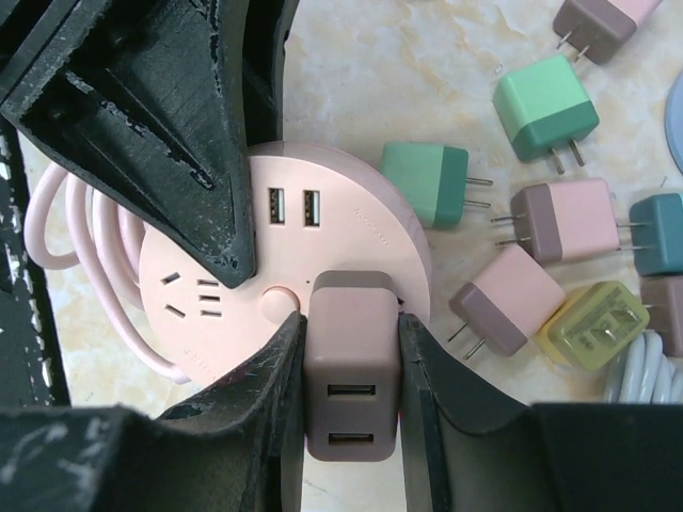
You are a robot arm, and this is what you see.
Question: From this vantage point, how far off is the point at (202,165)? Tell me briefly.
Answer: It's roughly 14.2 centimetres from the lens.

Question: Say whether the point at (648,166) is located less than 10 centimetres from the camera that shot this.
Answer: no

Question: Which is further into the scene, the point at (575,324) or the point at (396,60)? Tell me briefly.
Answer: I'd go with the point at (396,60).

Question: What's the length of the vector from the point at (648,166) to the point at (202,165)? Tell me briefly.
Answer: It comes to 24.7 centimetres.

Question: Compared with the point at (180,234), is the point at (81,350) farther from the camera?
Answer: yes

